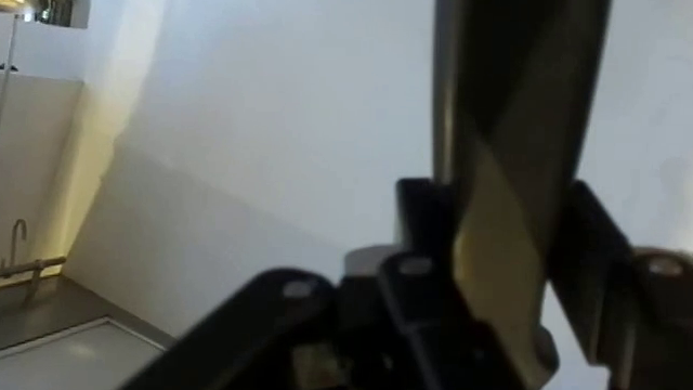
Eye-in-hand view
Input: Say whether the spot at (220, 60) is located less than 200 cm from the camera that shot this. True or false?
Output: True.
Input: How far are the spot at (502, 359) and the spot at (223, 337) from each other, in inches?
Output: About 1.4 in.
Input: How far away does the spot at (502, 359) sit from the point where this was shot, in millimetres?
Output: About 98 mm.
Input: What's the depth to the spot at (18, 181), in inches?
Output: About 36.0 in.
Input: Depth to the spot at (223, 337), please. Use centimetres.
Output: About 10.8 cm.
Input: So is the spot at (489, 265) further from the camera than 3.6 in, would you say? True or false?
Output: True.
